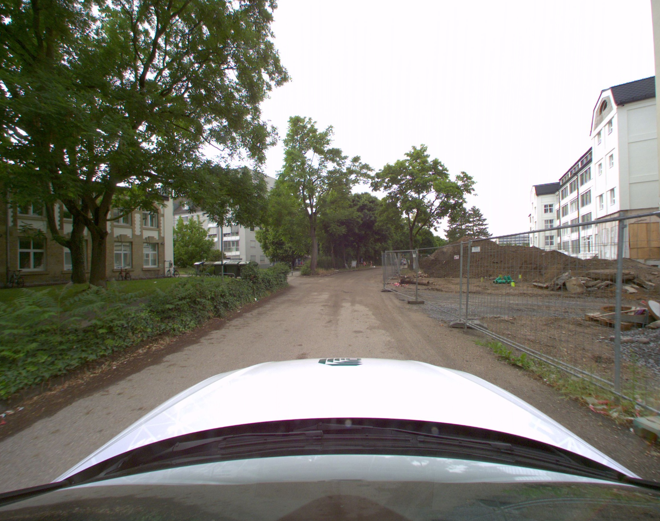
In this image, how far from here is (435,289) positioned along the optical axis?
13.1 meters

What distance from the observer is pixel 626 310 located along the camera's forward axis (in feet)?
18.4

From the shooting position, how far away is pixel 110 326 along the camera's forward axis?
4.06 meters

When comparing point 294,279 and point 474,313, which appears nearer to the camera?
point 474,313

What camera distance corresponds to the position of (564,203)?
5807 cm

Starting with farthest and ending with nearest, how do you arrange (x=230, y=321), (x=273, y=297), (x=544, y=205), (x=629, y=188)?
(x=544, y=205), (x=629, y=188), (x=273, y=297), (x=230, y=321)

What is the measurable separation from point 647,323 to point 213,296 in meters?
9.37

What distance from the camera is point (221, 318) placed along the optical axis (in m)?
6.90

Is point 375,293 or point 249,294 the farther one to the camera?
point 375,293

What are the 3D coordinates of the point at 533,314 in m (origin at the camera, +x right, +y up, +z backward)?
(5.10, -1.33, -6.44)

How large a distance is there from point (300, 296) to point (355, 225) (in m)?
23.9

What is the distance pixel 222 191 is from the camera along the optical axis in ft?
22.6

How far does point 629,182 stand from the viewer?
86.7ft

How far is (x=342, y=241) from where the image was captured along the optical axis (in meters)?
35.2

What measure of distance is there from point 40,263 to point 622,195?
52.9 m

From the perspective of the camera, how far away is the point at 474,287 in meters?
13.1

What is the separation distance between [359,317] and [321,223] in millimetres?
21446

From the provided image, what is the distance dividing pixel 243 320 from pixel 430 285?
11.2m

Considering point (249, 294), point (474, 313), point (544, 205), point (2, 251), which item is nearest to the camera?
point (474, 313)

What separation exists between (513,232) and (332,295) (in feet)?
25.8

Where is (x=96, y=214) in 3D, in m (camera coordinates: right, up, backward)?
(-9.30, 1.80, -10.67)

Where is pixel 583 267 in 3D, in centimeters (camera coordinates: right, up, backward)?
(1328, -35, -1336)
